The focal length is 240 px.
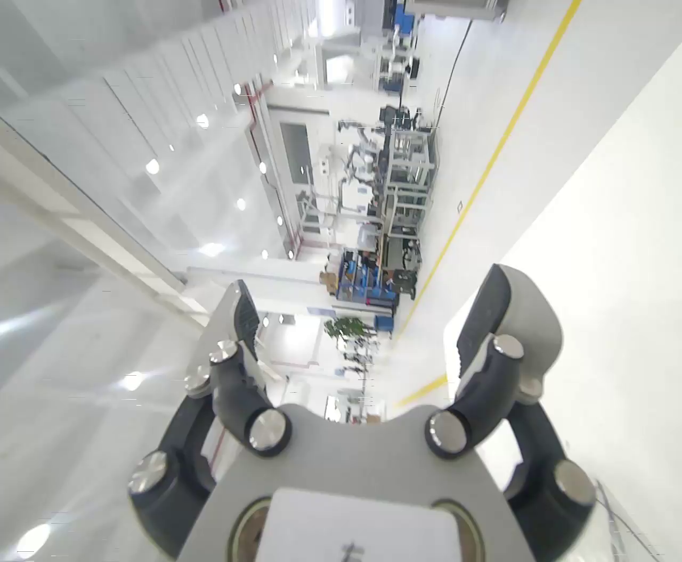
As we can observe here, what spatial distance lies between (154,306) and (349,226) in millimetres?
4444

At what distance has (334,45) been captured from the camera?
497.5cm

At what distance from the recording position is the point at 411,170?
4.242 metres

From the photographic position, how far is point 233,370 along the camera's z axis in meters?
0.076

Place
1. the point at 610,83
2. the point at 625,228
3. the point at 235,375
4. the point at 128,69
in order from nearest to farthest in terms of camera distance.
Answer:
the point at 235,375 → the point at 625,228 → the point at 610,83 → the point at 128,69

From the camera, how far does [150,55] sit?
10.012 ft

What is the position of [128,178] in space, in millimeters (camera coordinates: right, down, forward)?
(-3180, -1154, 3235)

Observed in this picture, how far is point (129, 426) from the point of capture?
3990mm

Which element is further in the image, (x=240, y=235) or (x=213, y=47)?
(x=240, y=235)

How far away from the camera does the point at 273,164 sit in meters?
5.938

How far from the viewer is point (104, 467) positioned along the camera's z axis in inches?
140.98

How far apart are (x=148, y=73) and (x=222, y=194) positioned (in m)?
2.146

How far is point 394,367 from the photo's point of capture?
5365 millimetres

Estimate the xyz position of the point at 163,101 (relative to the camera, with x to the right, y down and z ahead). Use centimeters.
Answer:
(-276.9, -224.5, 331.5)

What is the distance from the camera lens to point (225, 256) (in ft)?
17.925

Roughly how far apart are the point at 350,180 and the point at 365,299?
2838 millimetres

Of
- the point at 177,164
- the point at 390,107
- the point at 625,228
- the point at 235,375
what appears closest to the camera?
the point at 235,375

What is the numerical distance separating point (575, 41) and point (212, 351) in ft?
7.093

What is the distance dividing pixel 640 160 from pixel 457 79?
350.9 centimetres

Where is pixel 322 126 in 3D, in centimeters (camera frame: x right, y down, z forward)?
(-93.4, -324.9, 564.9)

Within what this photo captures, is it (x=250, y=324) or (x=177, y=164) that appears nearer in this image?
(x=250, y=324)

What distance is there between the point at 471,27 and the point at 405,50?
1172mm

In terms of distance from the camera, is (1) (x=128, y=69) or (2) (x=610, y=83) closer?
(2) (x=610, y=83)
